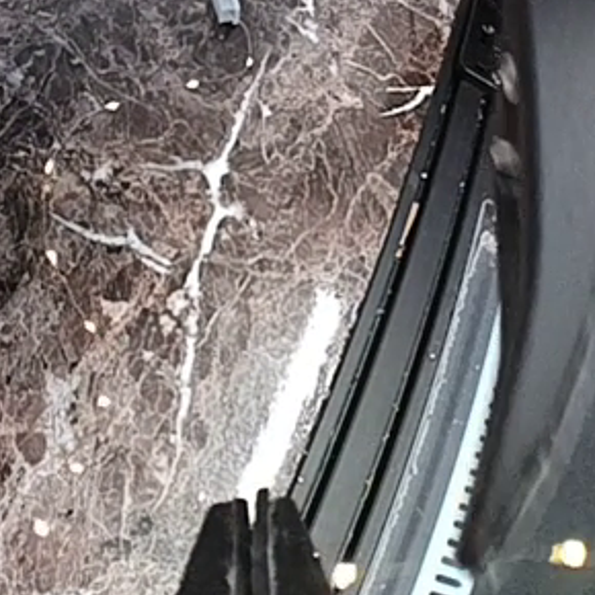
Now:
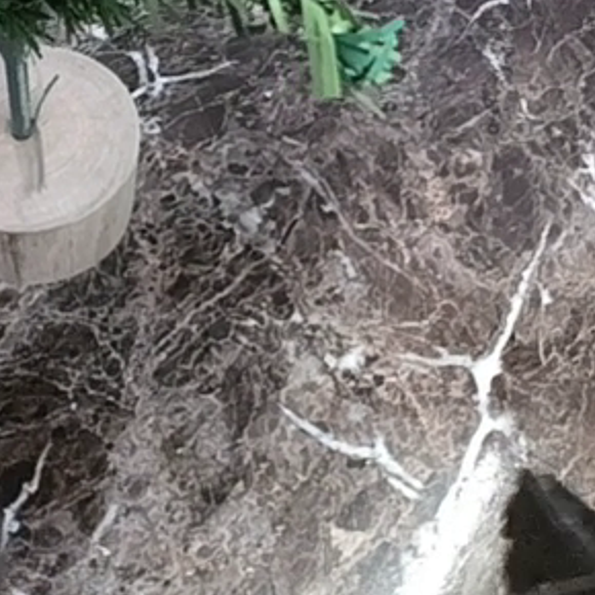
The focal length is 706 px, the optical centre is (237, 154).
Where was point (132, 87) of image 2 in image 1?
out of view
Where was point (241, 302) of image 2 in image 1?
[12, 140]
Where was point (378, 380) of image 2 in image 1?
[125, 185]
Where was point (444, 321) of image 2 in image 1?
[176, 136]
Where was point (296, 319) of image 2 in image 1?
[56, 146]
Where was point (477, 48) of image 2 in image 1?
out of view
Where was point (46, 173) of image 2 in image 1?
out of view
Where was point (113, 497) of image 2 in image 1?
out of view
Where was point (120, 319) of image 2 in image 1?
out of view
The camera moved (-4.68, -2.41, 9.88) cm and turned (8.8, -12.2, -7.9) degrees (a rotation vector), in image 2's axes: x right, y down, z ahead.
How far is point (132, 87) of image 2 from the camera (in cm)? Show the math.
In image 1: out of view, so can't triangulate
Depth: about 36.1 cm
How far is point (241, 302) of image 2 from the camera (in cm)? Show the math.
In image 1: (12, 140)
Lens distortion: too large to triangulate
Depth: about 30.5 cm
